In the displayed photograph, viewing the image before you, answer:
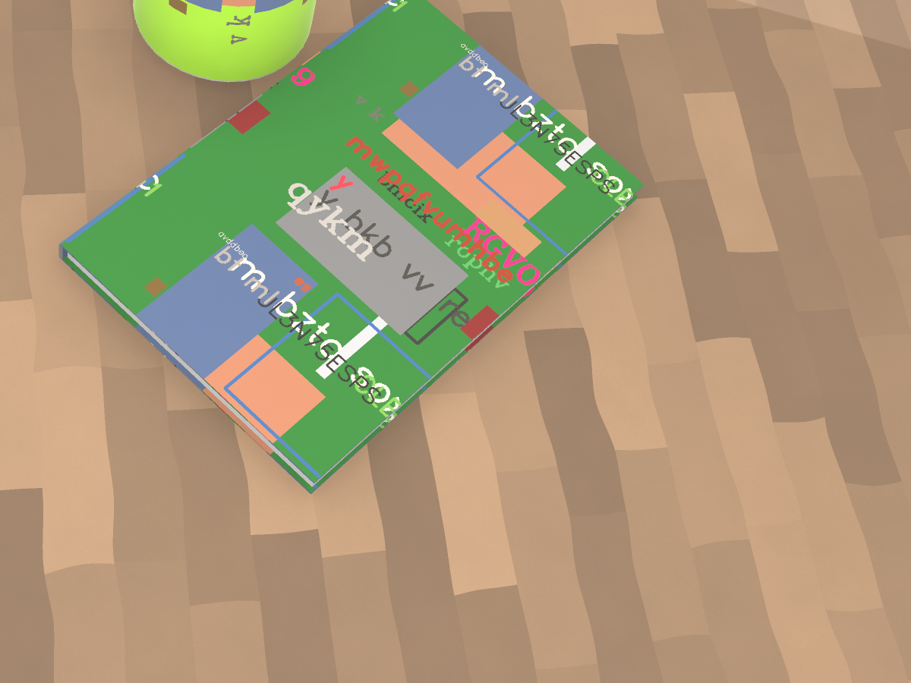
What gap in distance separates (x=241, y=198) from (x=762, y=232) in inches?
8.61

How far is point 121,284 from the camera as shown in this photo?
2.145 feet

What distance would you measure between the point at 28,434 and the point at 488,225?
0.645 ft

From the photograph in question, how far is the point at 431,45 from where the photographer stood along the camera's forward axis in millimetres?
736

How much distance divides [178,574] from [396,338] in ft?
0.40

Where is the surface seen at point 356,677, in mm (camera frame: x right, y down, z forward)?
(-34, 117, 610)

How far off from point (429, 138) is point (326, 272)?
79 millimetres

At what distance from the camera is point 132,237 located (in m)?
0.66

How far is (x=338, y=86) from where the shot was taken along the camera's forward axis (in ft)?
2.35

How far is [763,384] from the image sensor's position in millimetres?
700

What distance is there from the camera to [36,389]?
0.64 meters

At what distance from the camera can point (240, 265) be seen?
667 mm

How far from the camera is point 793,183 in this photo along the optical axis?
75.2 centimetres

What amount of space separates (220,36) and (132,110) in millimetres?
49

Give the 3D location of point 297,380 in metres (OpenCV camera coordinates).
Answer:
(-0.058, 0.014, 0.649)

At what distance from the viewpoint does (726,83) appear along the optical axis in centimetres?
77.1

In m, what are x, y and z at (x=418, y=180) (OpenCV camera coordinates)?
(-0.015, -0.064, 0.702)

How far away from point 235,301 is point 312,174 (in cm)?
6.6
